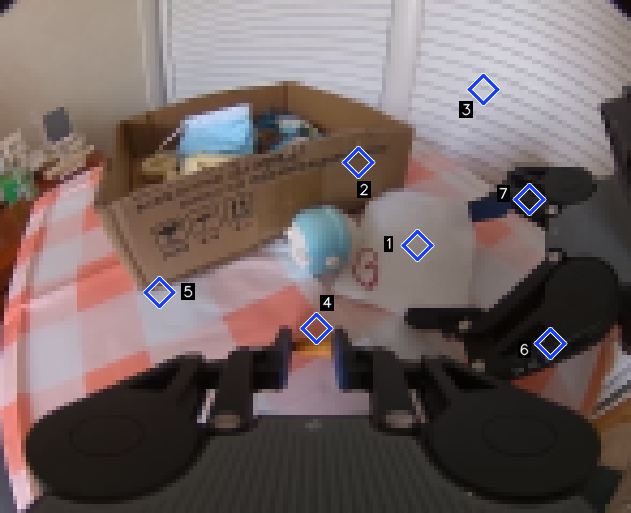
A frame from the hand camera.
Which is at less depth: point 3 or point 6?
point 6
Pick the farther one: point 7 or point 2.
point 2
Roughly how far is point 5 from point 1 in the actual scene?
about 198 mm
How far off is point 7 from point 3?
about 305 mm
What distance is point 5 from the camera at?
about 195 mm
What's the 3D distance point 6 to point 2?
about 184 mm
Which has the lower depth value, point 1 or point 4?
point 4
